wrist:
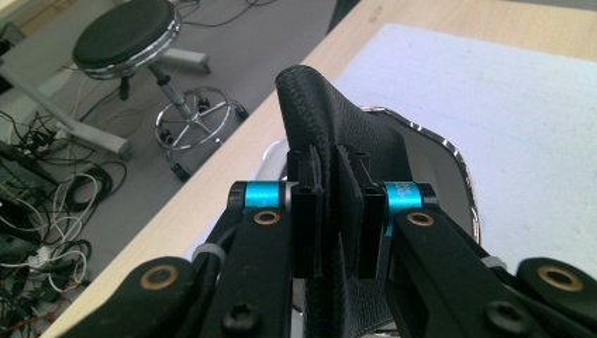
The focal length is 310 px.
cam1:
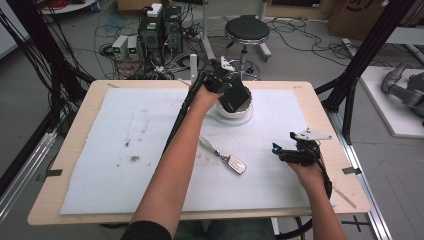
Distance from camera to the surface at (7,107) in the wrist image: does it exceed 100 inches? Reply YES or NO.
NO.
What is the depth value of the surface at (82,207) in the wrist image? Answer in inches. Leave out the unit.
48.3
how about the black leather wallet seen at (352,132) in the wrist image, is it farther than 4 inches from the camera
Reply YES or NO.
YES.
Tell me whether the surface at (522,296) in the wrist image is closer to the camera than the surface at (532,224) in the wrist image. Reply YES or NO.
YES.
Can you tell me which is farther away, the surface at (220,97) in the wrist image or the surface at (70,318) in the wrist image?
surface at (220,97) in the wrist image
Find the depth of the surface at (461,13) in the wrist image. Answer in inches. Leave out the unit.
15.3
